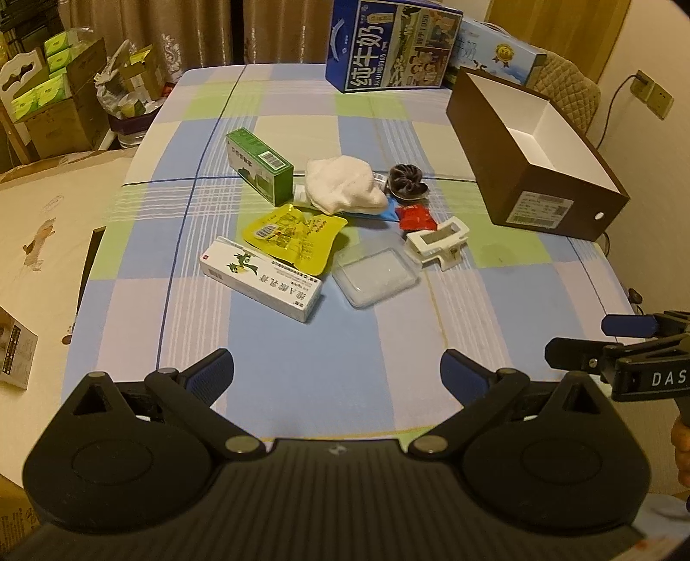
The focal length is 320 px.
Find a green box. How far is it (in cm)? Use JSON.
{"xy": [261, 166], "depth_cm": 37.1}
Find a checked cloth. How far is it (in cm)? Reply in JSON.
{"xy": [302, 345], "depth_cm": 30.5}
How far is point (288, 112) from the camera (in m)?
0.543
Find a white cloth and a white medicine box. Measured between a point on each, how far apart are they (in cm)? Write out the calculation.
White cloth: at (343, 186), depth ≈ 36.8 cm
White medicine box: at (263, 278), depth ≈ 31.0 cm
Offset in the image plane ≈ 13.4 cm
Depth offset = 36.8 − 31.0 = 5.8 cm
Total distance = √(offset in the image plane² + depth offset²) = √(13.4² + 5.8²) = 14.6 cm
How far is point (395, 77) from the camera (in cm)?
62.3
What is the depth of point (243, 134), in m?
0.400
